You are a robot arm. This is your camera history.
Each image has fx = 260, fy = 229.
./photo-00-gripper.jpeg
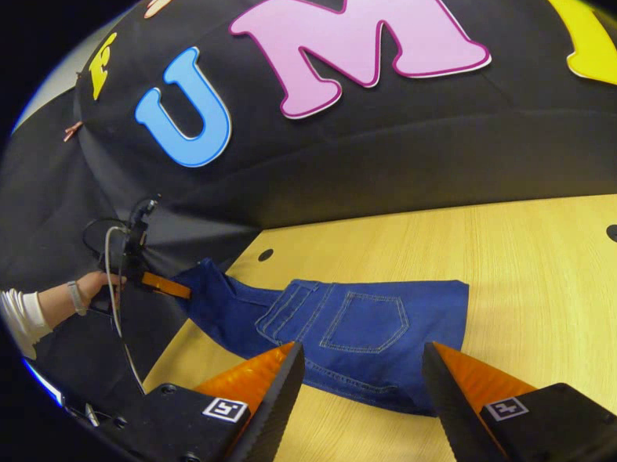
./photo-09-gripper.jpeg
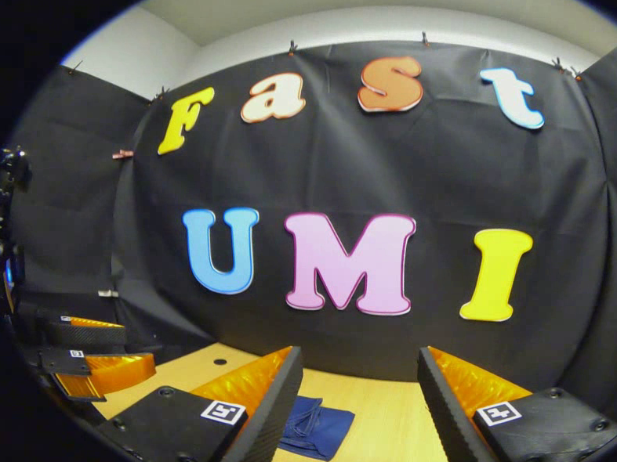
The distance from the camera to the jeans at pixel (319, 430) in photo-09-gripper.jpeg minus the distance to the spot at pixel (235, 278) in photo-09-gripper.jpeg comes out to -15.8in.
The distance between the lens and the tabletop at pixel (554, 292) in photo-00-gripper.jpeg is 8.2in.
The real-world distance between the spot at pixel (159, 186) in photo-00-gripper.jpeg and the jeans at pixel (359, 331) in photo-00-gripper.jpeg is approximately 30.8in.
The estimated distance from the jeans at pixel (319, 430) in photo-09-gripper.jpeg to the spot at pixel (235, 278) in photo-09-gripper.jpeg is 23.3in.
